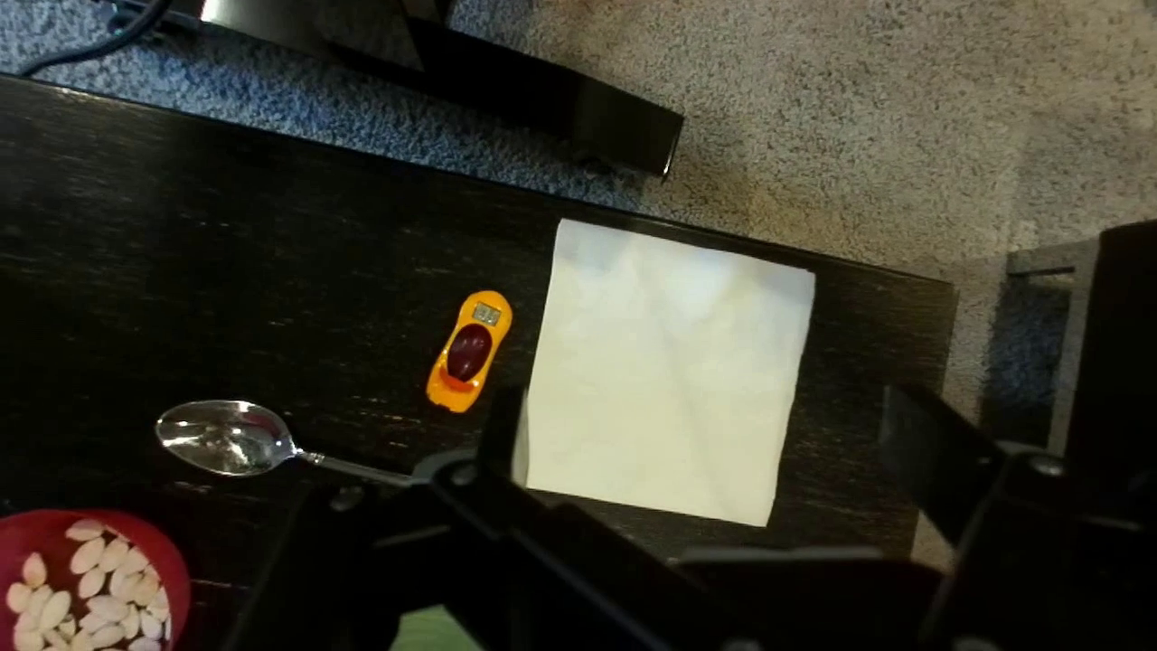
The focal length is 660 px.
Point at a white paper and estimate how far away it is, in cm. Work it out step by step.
Position in the image: (669, 371)
Opposite edges: (631, 506), (684, 243)
Span in the image = √((684 - 631)² + (506 - 243)²) = 268 px
True span ≈ 16.7 cm
Distance = focal length · true span / span in the image = 660 · 16.7 / 268 = 41.1 cm
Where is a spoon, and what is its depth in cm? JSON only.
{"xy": [227, 438], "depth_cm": 37.5}
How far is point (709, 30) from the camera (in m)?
0.817
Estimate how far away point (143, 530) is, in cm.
36.3
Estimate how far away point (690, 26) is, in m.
0.815
